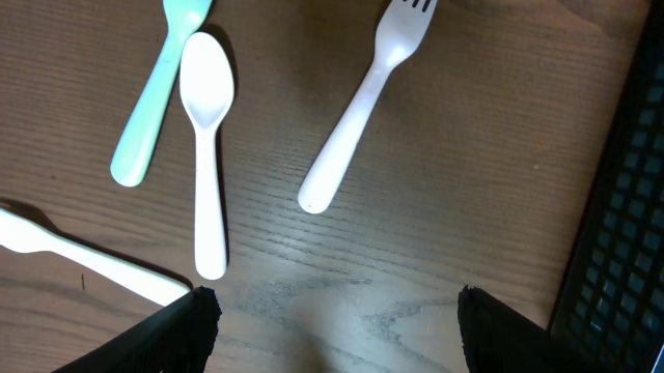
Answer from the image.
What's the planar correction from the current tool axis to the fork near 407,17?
4.1 cm to the right, 7.5 cm up
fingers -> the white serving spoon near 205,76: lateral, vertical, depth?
7.6 cm to the left, 4.4 cm up, 13.6 cm forward
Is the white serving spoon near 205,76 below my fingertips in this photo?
no
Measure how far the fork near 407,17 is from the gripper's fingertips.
16.3 cm
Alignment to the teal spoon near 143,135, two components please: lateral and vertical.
12.0 cm to the left, 0.9 cm up
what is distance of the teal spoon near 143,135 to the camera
21.1 cm
